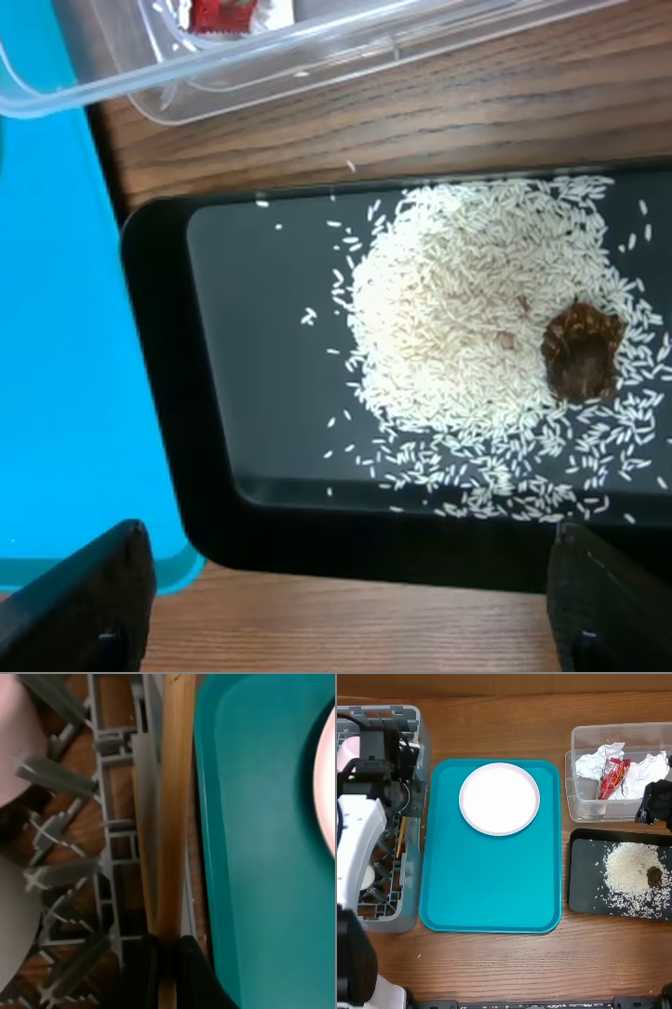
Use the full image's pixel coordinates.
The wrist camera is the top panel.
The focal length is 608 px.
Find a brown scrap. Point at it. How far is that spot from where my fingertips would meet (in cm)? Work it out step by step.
Where the fingertips would meet: pixel (346, 556), depth ≈ 9.5 cm
Brown scrap: pixel (583, 350), depth ≈ 24.7 cm
Forward = object depth − fingertip depth = 24.7 − 9.5 = 15.2 cm
Right of the fingertips ≈ 9.6 cm
Down from the fingertips ≈ -2.8 cm
Straight-line distance = √(forward² + right² + down²) = √(15.2² + 9.6² + (-2.8)²) = 18.2 cm
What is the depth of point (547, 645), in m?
0.327
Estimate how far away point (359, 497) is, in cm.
31.9
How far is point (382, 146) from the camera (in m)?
0.256
